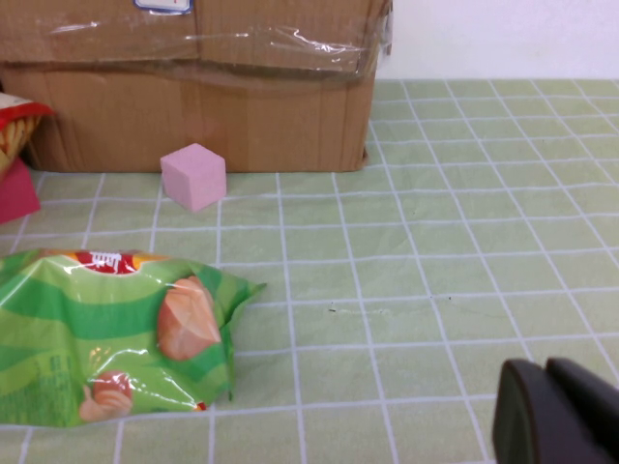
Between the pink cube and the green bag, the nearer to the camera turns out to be the green bag.
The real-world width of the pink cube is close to 5.5 cm.
